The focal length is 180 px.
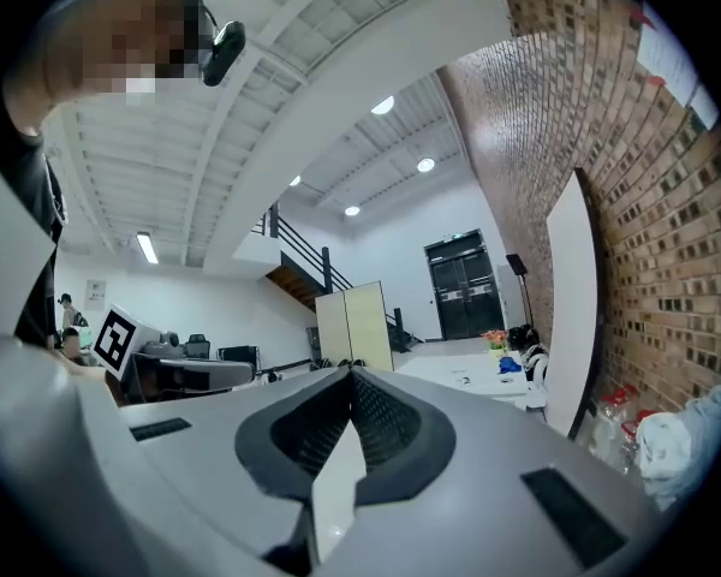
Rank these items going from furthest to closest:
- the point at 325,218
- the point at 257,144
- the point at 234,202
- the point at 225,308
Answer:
the point at 325,218 → the point at 225,308 → the point at 234,202 → the point at 257,144

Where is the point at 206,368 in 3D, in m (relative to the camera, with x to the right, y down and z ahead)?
(-0.160, 0.086, 0.144)

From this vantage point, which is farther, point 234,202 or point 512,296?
point 512,296

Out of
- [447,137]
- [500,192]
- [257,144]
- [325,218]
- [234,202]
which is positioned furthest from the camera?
[325,218]

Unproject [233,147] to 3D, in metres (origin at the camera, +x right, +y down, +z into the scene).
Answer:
(-1.268, -1.415, 1.270)

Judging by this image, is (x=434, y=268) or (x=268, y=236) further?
(x=434, y=268)

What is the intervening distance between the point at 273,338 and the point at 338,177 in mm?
5698

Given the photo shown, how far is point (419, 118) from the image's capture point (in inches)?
146.70

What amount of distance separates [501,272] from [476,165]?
304.1cm

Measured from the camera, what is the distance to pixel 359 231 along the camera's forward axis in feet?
25.433

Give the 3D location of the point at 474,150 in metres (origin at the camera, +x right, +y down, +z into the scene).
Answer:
(2.859, -3.371, 3.367)

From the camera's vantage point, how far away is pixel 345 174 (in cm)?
568.1

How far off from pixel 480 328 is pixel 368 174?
6.446m

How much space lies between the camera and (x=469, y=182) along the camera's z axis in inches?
203.51

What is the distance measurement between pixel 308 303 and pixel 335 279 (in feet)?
3.846

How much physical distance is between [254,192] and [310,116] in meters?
1.001

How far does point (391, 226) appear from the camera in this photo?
6.885 metres

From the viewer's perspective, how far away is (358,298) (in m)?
3.657

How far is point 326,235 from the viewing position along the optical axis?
667.6 cm

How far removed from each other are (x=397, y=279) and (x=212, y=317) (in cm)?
588.4

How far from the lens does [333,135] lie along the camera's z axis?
1121mm

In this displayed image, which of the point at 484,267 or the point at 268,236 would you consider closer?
the point at 268,236

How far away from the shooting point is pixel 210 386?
0.471ft
